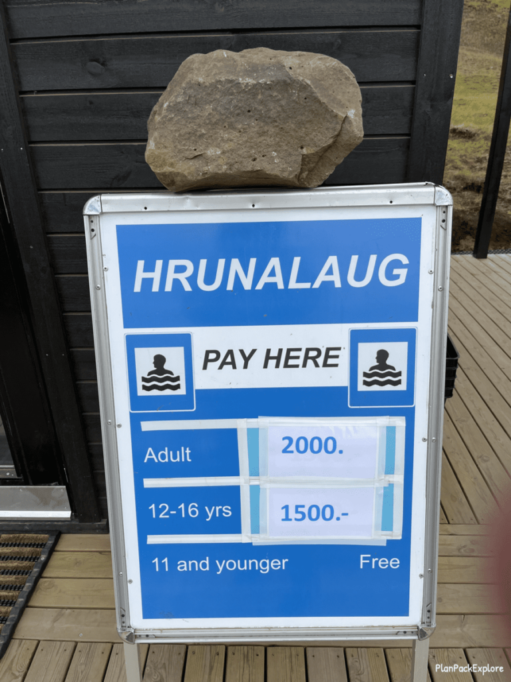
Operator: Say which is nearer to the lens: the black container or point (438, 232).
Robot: point (438, 232)
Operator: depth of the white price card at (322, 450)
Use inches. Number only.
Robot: 48.7
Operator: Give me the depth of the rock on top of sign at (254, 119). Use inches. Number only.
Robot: 42.8
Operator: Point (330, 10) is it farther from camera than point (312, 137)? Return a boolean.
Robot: true
